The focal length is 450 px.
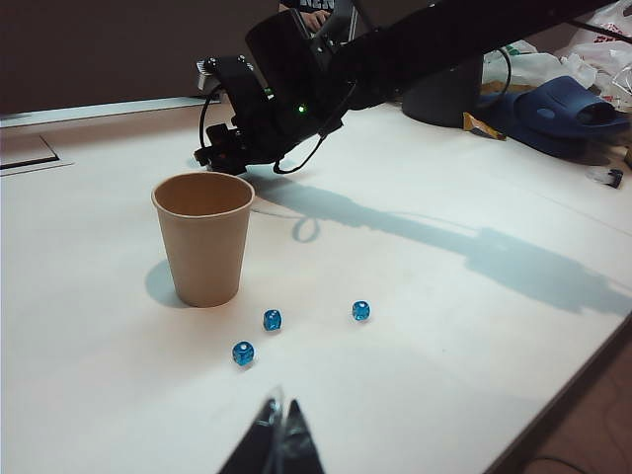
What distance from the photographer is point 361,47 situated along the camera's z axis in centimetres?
40.5

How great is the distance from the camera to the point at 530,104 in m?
0.815

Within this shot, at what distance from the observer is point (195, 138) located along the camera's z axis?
67.5 cm

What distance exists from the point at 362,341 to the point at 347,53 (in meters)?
0.259

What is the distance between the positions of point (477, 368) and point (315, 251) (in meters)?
0.191

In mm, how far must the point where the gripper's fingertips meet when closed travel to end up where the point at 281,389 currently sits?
228

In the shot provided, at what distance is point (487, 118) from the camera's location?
886 mm

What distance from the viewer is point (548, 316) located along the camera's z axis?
41.5cm

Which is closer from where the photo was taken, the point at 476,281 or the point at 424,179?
the point at 476,281

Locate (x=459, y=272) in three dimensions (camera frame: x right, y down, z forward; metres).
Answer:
(0.138, 0.035, 0.459)

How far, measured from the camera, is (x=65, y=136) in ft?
2.048

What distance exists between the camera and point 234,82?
50.2 cm

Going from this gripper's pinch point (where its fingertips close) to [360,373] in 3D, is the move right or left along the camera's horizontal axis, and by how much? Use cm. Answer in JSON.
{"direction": "right", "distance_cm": 3.6}

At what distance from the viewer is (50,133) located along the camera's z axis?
2.063 feet

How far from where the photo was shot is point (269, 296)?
1.289 ft

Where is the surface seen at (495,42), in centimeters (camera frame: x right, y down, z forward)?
(13.3, -15.2, 35.1)

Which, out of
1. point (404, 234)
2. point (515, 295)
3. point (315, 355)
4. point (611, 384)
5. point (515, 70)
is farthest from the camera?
point (611, 384)

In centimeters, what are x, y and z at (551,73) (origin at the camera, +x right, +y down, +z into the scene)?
(46.3, -33.6, 91.9)

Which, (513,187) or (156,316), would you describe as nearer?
(156,316)

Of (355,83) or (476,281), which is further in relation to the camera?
(476,281)

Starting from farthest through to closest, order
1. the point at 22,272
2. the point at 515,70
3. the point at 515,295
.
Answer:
1. the point at 515,70
2. the point at 515,295
3. the point at 22,272

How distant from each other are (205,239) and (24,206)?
26.9 centimetres

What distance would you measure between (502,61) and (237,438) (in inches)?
34.62

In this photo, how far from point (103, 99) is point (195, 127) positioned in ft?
0.454

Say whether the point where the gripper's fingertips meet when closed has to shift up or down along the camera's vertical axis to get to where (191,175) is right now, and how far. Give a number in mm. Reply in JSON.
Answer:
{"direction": "up", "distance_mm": 89}

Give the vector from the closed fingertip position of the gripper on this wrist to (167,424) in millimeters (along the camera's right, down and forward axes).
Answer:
(-89, 78, 186)

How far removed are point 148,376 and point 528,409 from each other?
0.269 meters
